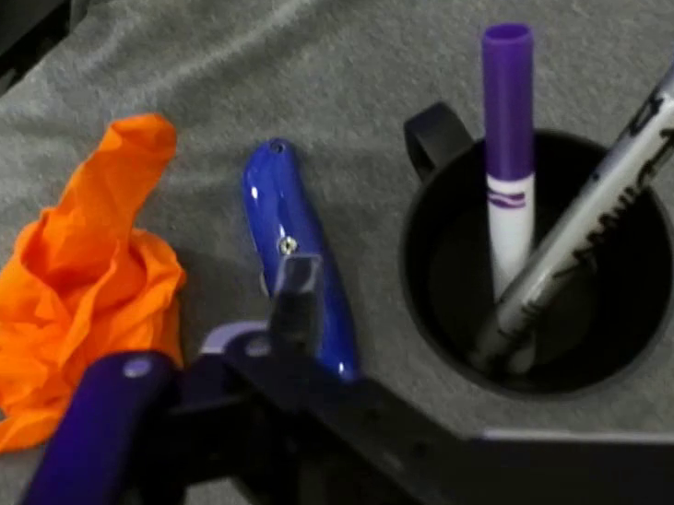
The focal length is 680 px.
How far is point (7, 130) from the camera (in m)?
0.366
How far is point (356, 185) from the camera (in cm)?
34.5
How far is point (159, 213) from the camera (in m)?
0.351
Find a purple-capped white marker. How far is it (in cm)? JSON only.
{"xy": [510, 109], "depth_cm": 19.3}
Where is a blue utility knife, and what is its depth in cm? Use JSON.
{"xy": [290, 218], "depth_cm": 33.1}
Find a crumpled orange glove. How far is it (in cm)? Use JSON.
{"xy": [78, 300], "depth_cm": 29.2}
